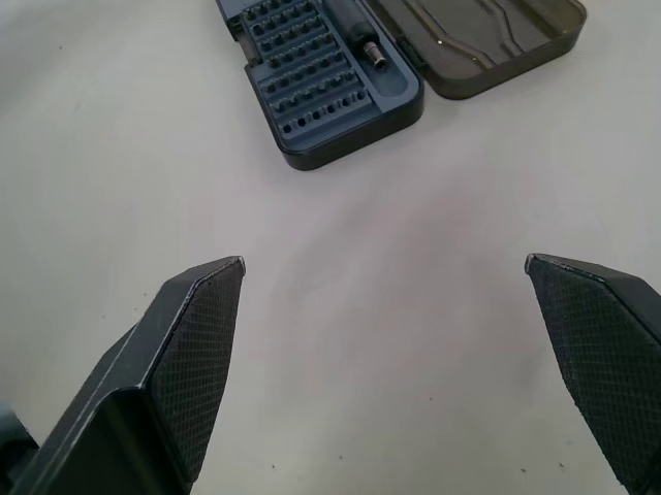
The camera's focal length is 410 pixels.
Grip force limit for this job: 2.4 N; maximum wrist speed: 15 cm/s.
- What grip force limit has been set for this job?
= 2.4 N
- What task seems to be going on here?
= The open gripper seems to be positioned over a table near an open tool kit, perhaps to pick something up, but it isn't holding anything yet.
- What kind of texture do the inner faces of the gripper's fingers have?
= They have a fine grid-like texture.
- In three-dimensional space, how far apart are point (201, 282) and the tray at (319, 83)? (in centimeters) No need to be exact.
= 15
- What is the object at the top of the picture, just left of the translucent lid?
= It is an open case holding a small screwdriver handle and rows of bits.
